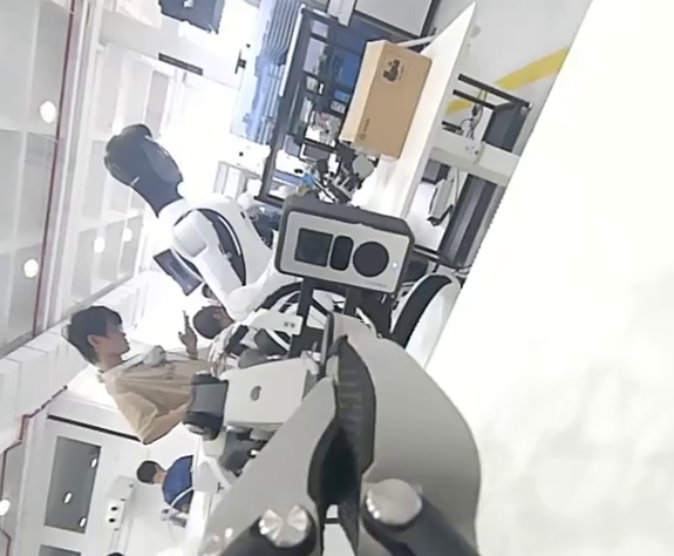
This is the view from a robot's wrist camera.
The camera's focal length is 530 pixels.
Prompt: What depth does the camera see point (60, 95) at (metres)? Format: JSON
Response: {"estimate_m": 5.22}

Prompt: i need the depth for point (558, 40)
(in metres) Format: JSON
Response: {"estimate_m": 2.44}

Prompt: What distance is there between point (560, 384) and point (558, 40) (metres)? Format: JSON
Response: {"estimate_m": 2.50}

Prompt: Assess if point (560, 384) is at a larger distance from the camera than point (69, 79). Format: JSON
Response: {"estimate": false}

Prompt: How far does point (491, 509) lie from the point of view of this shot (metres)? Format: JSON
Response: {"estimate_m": 0.37}

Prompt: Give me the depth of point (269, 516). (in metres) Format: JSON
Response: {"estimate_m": 0.08}

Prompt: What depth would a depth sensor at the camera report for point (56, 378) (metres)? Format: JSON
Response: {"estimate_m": 5.43}

